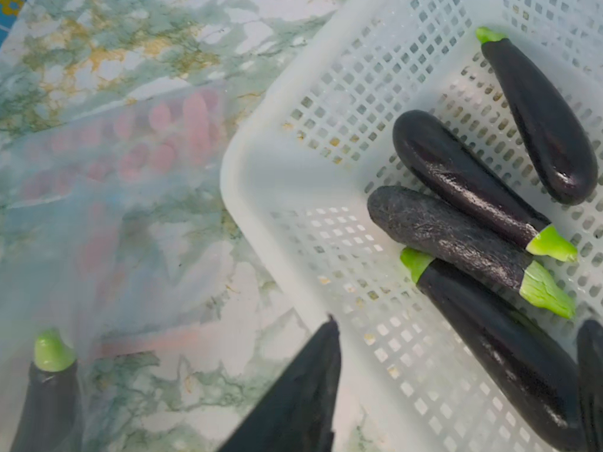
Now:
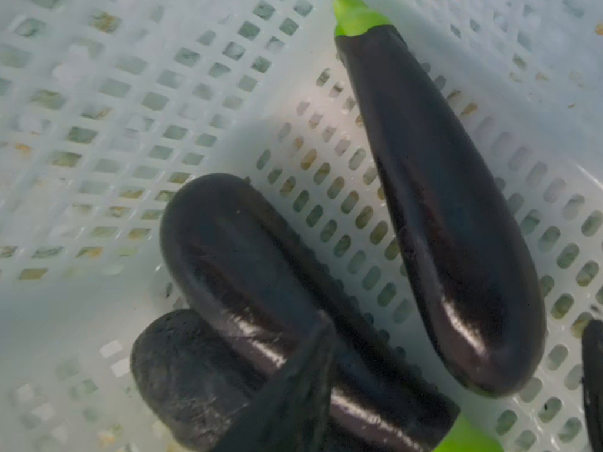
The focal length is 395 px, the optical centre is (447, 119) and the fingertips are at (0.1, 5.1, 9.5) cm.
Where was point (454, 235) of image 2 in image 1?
[551, 130]
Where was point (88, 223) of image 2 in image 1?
[352, 130]
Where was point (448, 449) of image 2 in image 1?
[547, 237]
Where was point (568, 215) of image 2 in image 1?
out of view
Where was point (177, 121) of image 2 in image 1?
[399, 83]
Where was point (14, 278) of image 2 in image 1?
[322, 150]
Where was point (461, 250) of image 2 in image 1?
[555, 136]
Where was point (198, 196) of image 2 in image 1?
[410, 117]
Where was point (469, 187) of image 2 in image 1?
[558, 110]
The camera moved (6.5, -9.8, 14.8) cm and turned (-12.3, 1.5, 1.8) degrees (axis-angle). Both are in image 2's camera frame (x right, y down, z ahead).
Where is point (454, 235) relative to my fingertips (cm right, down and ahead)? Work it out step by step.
Same point in image 1: (551, 130)
Lens distortion: small
With the camera's turn undone = (551, 130) rotated by (12.3, -1.5, -1.8) degrees = (541, 41)
Disparity in y = 41 − 235 = -194 px
Pixels from centre = 41 − 119 = -78 px
Depth = (focal length × move down − pixels from centre × move ahead) ÷ disparity = (395 × (-9.8) − (-78) × 14.8) ÷ (-194) = (-3871 − (-1154.4)) ÷ (-194) = -2716.6 ÷ (-194) = 14.0 cm
Right of the camera ≈ 0.3 cm
Down from the camera ≈ 3.8 cm
Offset = (right, down, depth) − fingertips = (0.3, 3.8, 14.0) − (0.1, 5.1, 9.5) = (0.2, -1.3, 4.5) cm
If I closed now, would that point be between the fingertips? no
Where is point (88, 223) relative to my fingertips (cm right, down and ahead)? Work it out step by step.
Same point in image 1: (352, 130)
Lens distortion: small
With the camera's turn undone = (352, 130) rotated by (12.3, -1.5, -1.8) degrees = (338, 47)
Disparity in x = 338 − 88 = 250 px
Pixels from centre = 338 − 447 = -109 px
Depth = (focal length × move right − pixels from centre × move ahead) ÷ disparity = (395 × 6.5 − (-109) × 14.8) ÷ 250 = (2567.5 − (-1613.2)) ÷ 250 = 4180.7 ÷ 250 = 16.7 cm
Right of the camera ≈ -15.3 cm
Down from the camera ≈ 4.1 cm
Offset = (right, down, depth) − fingertips = (-15.3, 4.1, 16.7) − (0.1, 5.1, 9.5) = (-15.4, -1.0, 7.2) cm
If I closed now, would that point be between the fingertips? no
